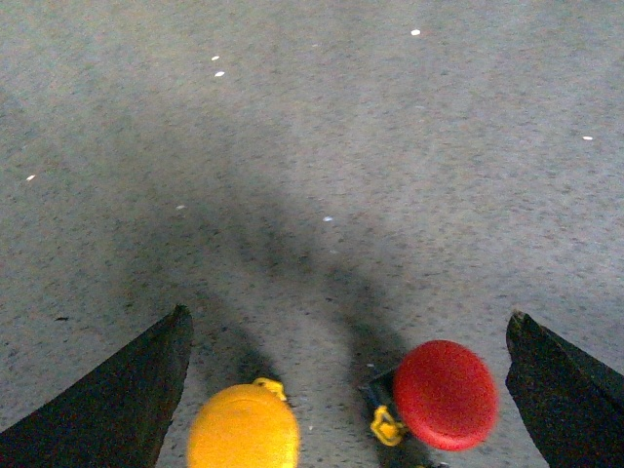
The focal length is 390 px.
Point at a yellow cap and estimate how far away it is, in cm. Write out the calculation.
Pixel: (246, 428)
Edge pixels: (192, 426), (296, 426)
Size in the image = 296 − 192 = 104 px
Real size ≈ 3.5 cm
Distance = focal length × real size ÷ size in the image = 390 × 3.5 ÷ 104 = 13.1 cm
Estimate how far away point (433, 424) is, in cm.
13.8
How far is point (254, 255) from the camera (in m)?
0.244
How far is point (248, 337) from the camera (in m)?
0.219
